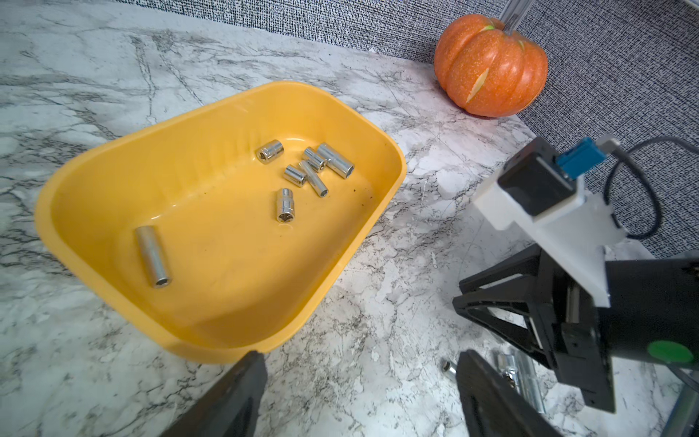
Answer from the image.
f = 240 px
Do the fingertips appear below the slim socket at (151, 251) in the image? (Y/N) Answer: Y
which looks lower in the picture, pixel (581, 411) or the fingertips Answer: pixel (581, 411)
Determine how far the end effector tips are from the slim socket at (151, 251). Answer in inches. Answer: ~6.5 inches
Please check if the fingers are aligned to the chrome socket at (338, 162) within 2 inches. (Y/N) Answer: Y
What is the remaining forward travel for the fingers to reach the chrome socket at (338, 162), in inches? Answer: ~8.2 inches
